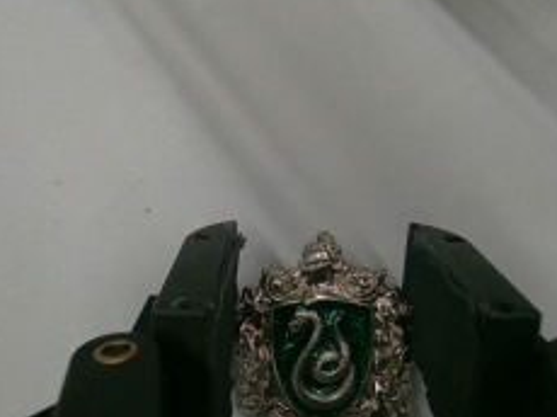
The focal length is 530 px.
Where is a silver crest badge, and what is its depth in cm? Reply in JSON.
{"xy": [323, 313], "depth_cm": 8.5}
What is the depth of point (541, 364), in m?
0.07
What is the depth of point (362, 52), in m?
0.13
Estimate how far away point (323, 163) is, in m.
0.12
